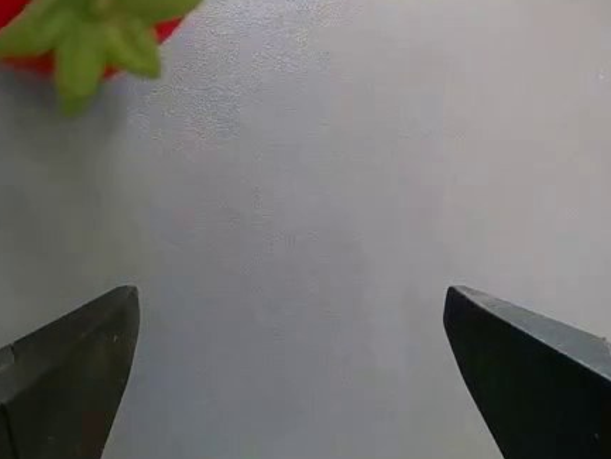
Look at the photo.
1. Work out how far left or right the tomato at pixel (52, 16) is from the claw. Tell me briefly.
Looks like 5.2cm left.
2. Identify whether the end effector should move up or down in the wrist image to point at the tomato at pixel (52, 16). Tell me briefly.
The gripper should go up.
